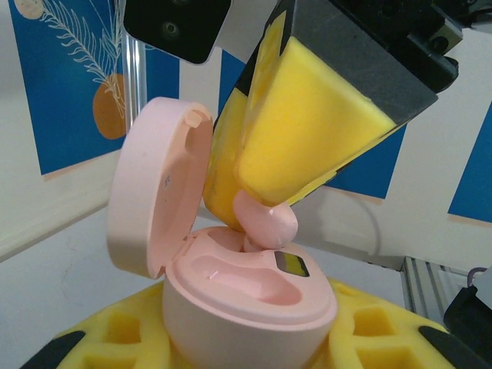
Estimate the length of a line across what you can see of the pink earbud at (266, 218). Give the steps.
Real span ≈ 1.5 cm
Opposite edges: (238, 221), (295, 216)
Span in the image = √((295 - 238)² + (221 - 216)²) = 57 px
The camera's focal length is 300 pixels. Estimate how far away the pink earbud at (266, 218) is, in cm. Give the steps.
Depth = focal length · real span / span in the image = 300 · 1.5 / 57 = 7.9 cm
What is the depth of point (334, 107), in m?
0.071
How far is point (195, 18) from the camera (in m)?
0.129
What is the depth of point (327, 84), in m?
0.071
